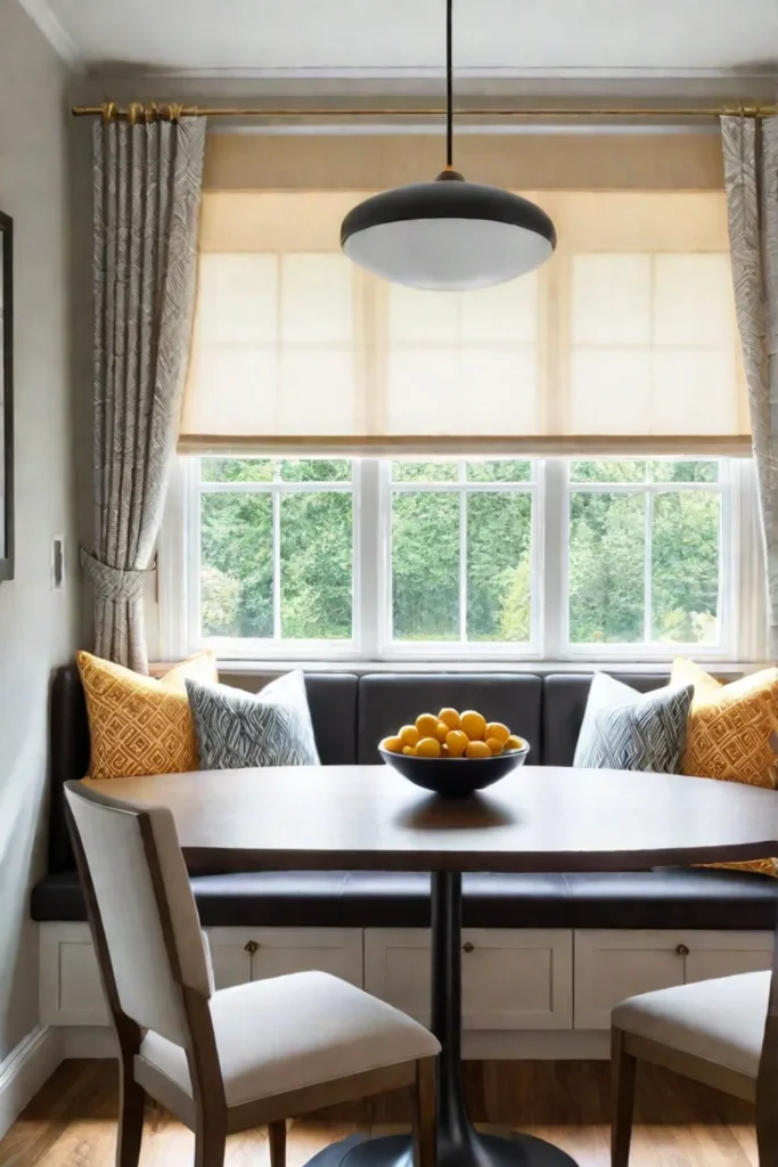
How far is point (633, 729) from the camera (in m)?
3.076
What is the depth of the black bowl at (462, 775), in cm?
220.3
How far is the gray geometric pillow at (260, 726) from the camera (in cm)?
309.2
